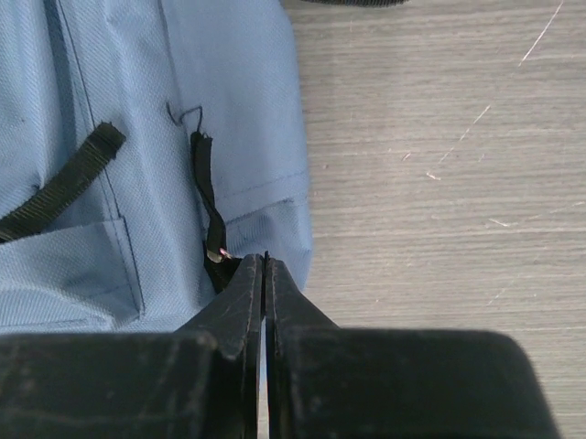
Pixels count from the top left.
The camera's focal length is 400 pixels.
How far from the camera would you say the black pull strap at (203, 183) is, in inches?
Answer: 6.7
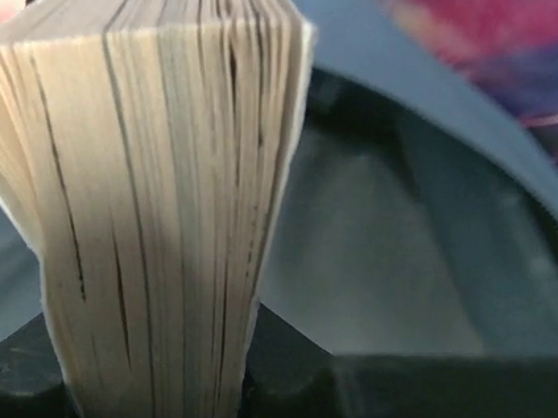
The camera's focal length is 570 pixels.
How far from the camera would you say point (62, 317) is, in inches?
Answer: 2.5
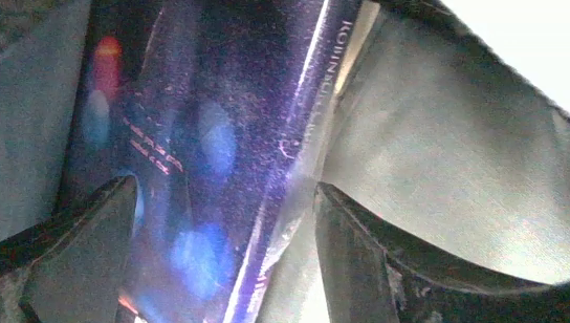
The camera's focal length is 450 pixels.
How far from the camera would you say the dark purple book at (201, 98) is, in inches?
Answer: 6.1
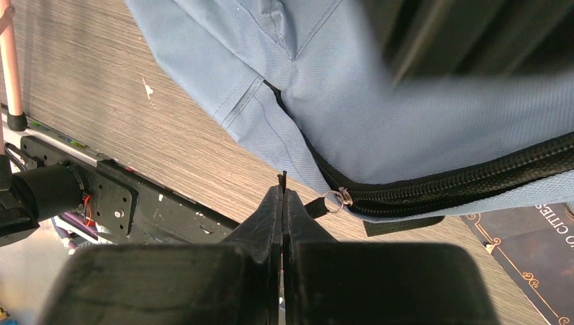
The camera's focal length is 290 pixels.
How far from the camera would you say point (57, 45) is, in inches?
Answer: 13.8
